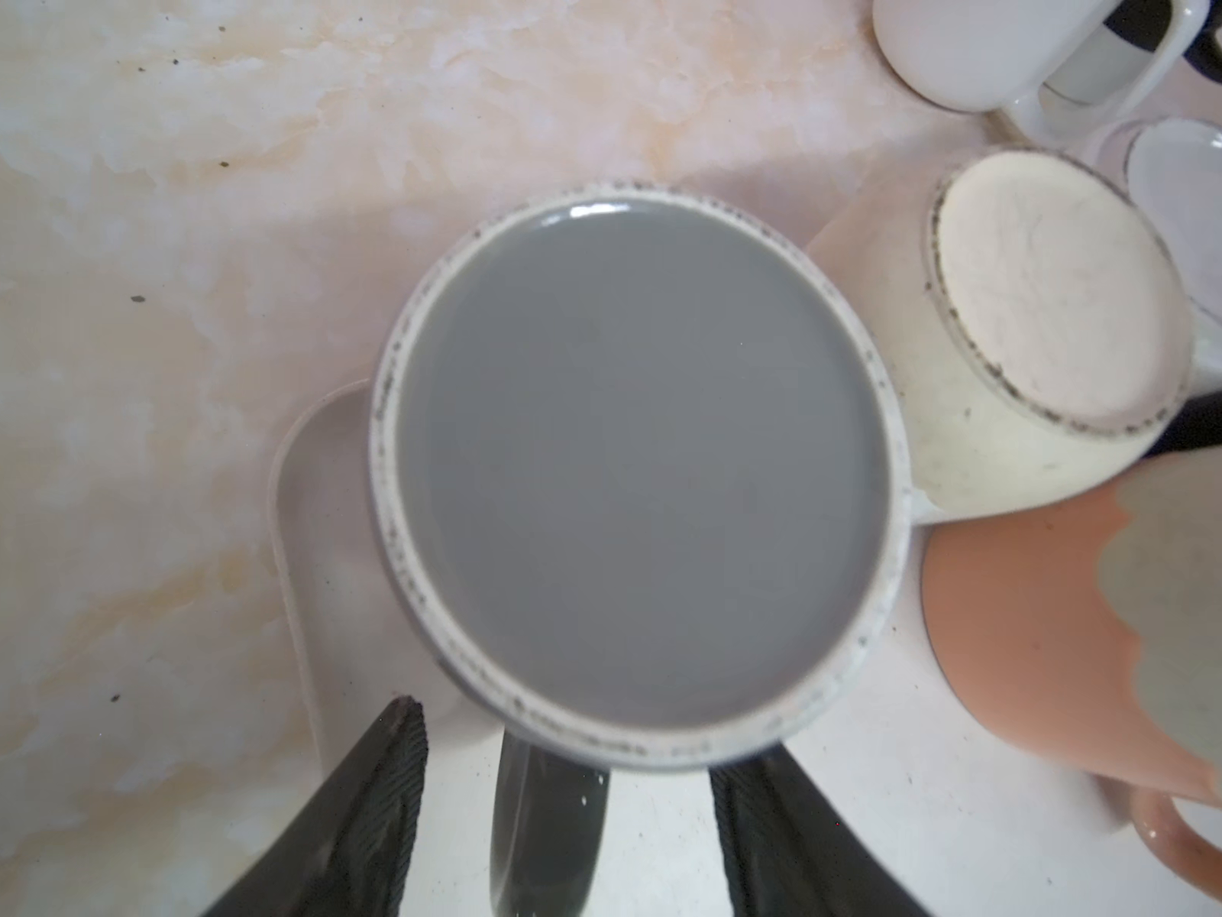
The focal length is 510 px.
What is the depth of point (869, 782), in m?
0.172
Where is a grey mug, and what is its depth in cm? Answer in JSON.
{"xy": [638, 476], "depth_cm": 6.9}
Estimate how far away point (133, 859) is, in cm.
14.0
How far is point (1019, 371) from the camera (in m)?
0.107
